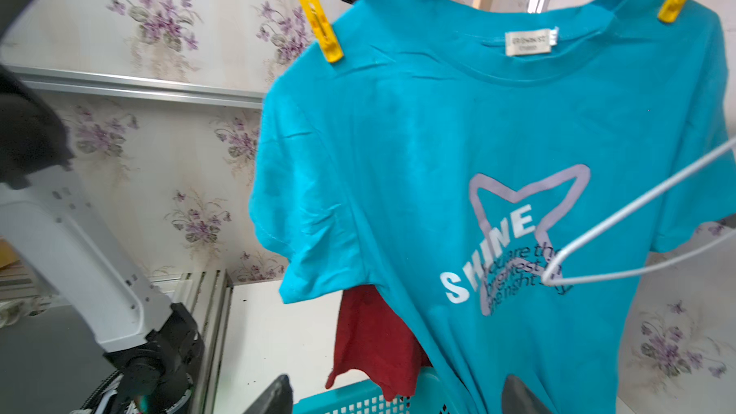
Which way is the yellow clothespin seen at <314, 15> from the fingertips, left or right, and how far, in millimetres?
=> left 60 millimetres
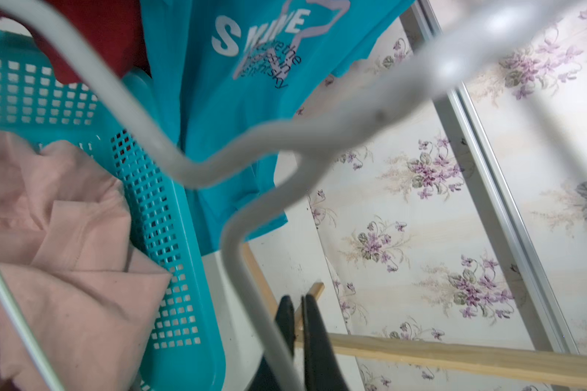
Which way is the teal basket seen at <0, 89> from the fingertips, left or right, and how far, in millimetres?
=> left 279 millimetres
